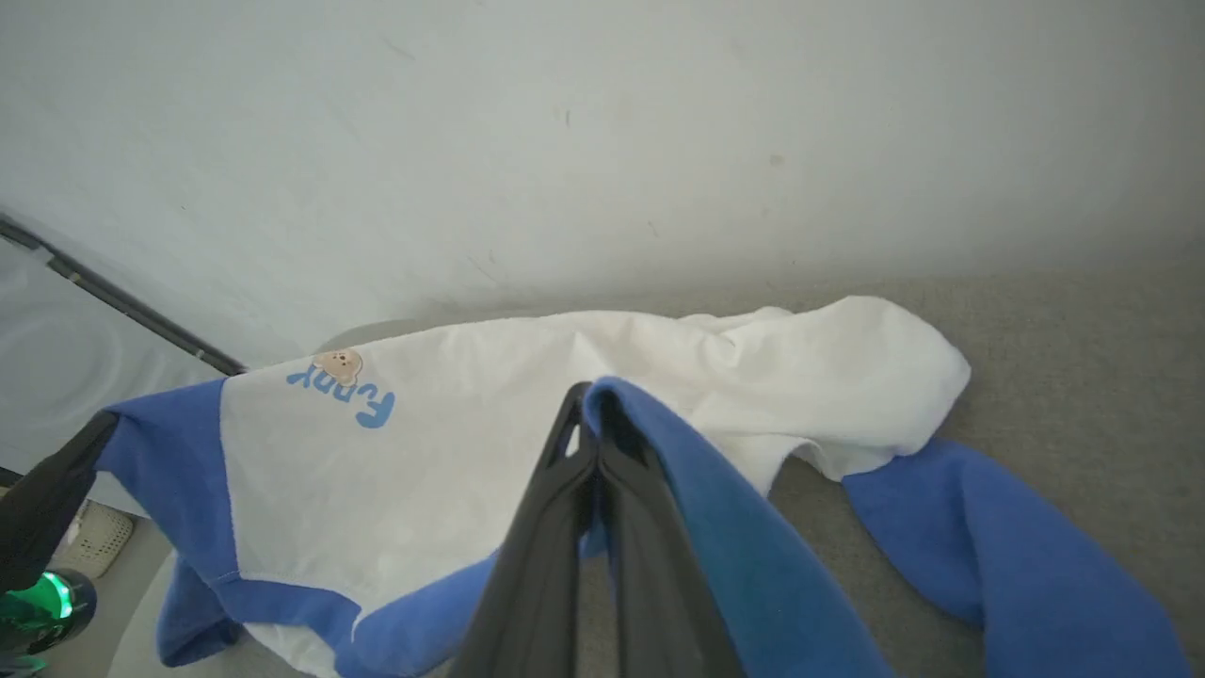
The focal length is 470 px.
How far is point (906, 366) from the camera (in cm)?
22.5
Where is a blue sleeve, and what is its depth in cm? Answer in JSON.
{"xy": [989, 552], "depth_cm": 16.4}
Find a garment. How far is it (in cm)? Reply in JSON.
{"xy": [324, 472], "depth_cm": 25.2}
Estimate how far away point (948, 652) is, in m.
0.169
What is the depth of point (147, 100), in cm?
53.7
